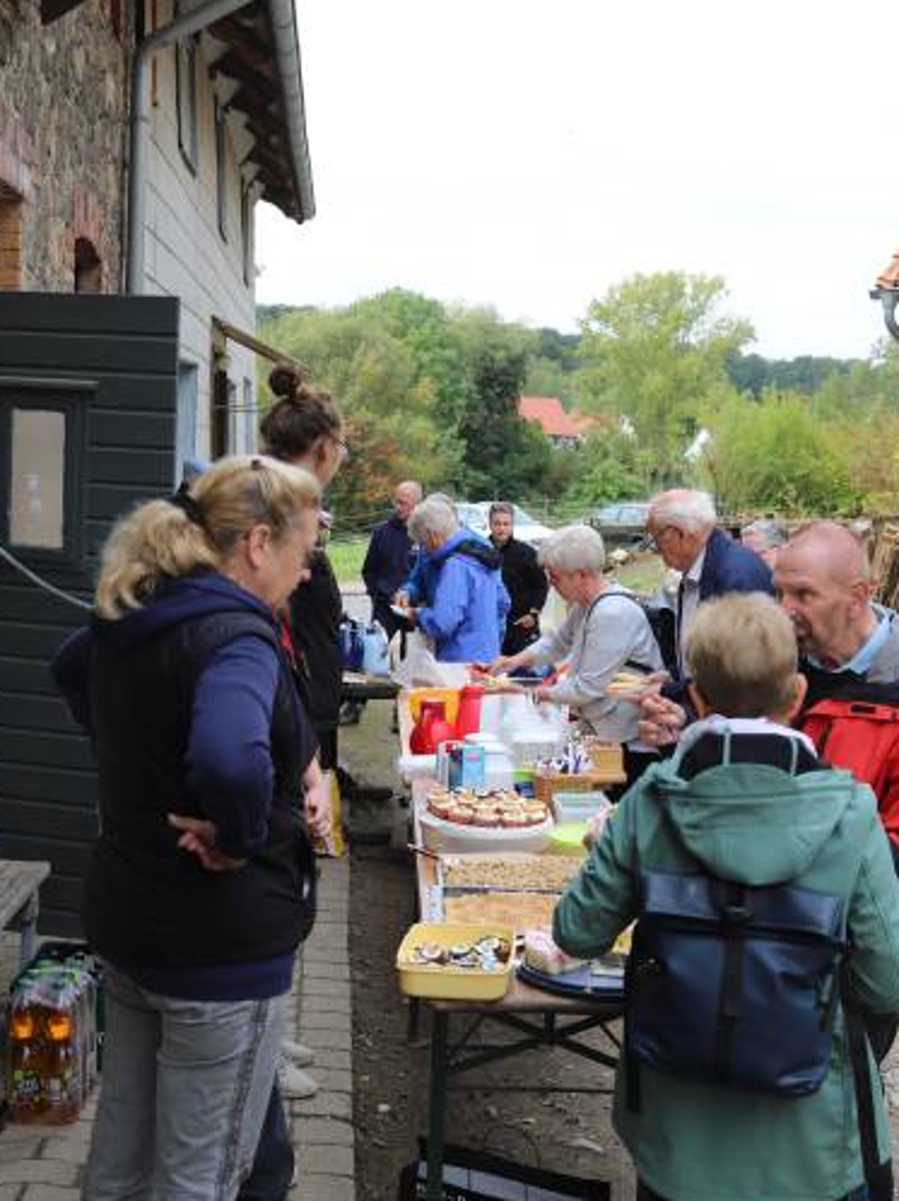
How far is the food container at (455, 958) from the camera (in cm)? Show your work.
Opposite edges: (395, 963), (514, 963)
True span ≈ 25.1 cm
Span in pixels = 514 - 395 = 119 px
Focal length ≈ 1450 px
Distance = focal length × true span / span in pixels = 1450 × 25.1 / 119 = 305.8 cm
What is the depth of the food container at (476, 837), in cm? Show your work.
Opposite edges: (418, 831), (549, 838)
True span ≈ 36.3 cm
Span in pixels = √((549 - 418)² + (838 - 831)²) = 131 px
Distance = focal length × true span / span in pixels = 1450 × 36.3 / 131 = 401.8 cm
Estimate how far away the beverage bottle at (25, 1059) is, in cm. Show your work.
Opposite edges: (25, 997), (23, 1122)
True span ≈ 34.5 cm
Span in pixels = √((25 - 23)² + (1122 - 997)²) = 125 px
Distance = focal length × true span / span in pixels = 1450 × 34.5 / 125 = 400.2 cm
